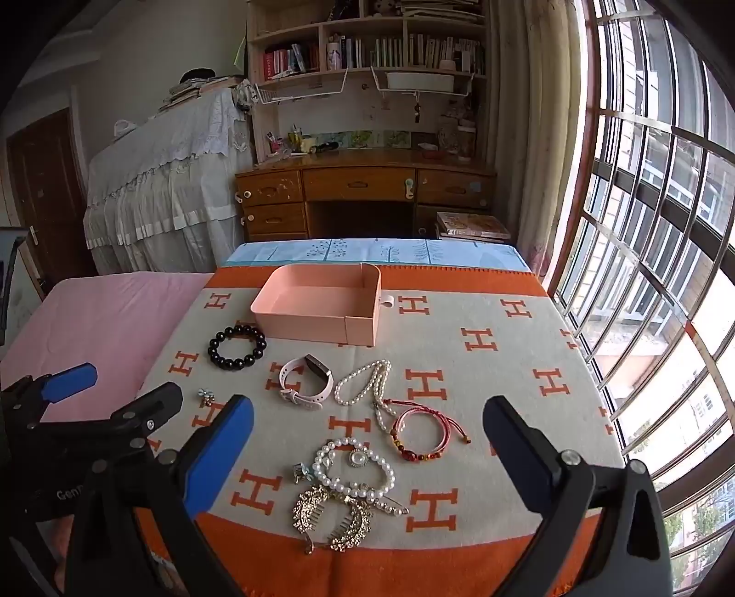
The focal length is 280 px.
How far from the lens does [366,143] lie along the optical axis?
1.425 m

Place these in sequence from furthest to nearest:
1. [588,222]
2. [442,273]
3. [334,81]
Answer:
[334,81]
[588,222]
[442,273]

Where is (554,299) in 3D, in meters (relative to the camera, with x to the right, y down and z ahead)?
(0.760, -0.071, 0.966)

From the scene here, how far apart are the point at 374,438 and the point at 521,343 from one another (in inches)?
9.82

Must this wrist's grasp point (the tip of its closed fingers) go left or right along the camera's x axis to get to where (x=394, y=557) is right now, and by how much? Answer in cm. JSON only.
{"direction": "right", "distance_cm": 2.2}

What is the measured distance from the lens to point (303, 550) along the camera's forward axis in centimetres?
18.3

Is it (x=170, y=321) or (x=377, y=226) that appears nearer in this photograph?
(x=170, y=321)

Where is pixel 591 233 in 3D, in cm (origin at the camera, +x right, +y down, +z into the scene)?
(79.5, -29.4, 73.4)

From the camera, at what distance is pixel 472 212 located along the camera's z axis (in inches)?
43.76

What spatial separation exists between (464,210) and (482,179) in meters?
0.163

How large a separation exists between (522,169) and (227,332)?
40.91 inches

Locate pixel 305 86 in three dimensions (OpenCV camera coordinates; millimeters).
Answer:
(-364, -1329, 1185)

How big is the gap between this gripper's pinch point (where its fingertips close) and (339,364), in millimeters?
227

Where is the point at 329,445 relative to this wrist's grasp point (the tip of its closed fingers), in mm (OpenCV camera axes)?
(-41, 95, 136)

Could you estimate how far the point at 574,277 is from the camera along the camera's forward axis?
0.850 metres

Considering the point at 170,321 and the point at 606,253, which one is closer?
the point at 170,321

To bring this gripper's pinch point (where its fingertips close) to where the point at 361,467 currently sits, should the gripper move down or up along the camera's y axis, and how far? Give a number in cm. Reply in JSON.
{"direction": "down", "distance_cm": 11.3}

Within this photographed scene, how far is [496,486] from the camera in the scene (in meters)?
0.221

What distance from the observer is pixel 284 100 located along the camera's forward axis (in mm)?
1068

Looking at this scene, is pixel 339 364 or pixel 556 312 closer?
pixel 339 364

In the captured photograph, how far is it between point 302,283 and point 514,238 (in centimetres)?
82.3

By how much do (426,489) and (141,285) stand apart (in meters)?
1.057

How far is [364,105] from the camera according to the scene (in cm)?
126.8

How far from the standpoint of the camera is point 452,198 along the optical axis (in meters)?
1.082

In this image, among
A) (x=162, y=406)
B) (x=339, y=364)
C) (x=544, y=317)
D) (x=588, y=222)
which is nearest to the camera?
(x=162, y=406)

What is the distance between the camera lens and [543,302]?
1.409ft

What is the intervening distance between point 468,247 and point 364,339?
360mm
